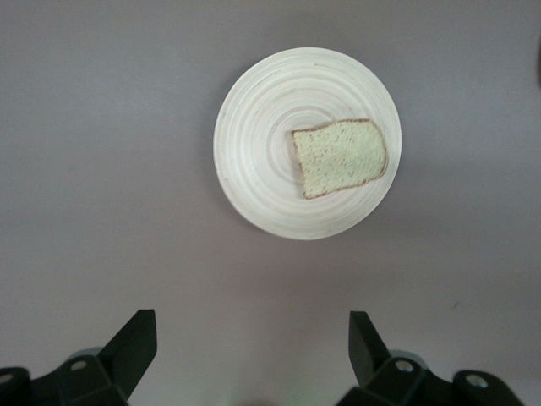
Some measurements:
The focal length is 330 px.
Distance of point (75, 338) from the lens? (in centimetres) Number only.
62.4

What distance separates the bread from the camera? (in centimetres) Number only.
53.5

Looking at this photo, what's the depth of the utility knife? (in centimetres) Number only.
not in frame

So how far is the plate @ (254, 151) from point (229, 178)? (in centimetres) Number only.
6.1

